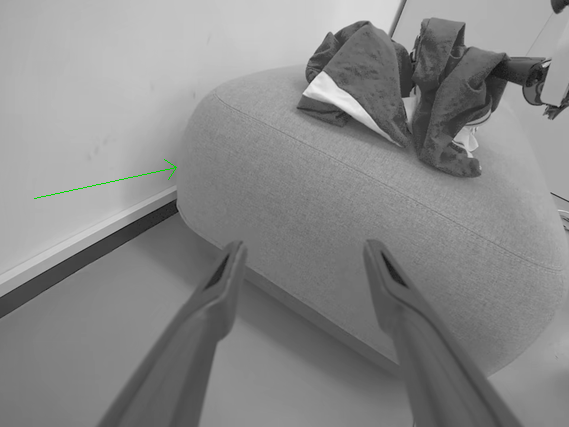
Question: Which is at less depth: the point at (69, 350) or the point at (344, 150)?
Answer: point at (344, 150)

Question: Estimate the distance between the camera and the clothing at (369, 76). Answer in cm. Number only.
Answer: 35.2

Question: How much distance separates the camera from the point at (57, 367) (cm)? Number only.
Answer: 39.1

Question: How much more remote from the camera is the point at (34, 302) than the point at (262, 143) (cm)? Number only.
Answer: 7.5

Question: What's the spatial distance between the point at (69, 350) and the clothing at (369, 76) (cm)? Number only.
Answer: 55.4

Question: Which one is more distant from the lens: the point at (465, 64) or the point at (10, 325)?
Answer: point at (10, 325)

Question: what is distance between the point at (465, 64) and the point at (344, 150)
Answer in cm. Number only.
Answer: 16.3

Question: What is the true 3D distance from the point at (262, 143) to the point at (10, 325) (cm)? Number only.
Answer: 45.5

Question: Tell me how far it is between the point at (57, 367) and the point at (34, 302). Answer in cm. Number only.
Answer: 12.4

